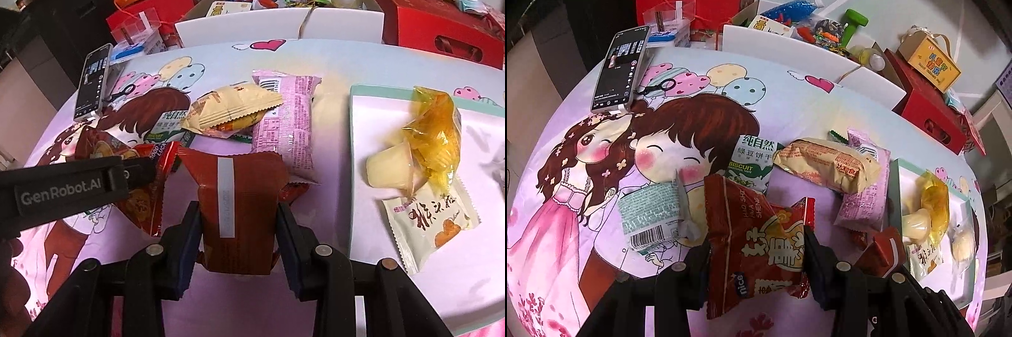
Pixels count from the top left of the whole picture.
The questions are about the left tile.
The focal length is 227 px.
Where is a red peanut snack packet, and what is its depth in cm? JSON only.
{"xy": [144, 182], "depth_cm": 13.8}
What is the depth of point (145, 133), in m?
0.27
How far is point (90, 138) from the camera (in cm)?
14.1
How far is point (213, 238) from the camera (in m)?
0.11
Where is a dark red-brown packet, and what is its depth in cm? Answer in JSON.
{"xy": [239, 201], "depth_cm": 10.3}
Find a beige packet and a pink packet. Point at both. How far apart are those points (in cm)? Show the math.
Beige packet: pixel (232, 107), depth ≈ 16.0 cm
Pink packet: pixel (286, 123), depth ≈ 17.0 cm
Difference across the image ≈ 4.2 cm
Depth difference = 17.0 - 16.0 = 1.0 cm
Total distance = √(difference across the image² + depth difference²) = √(4.2² + 1.0²) = 4.3 cm
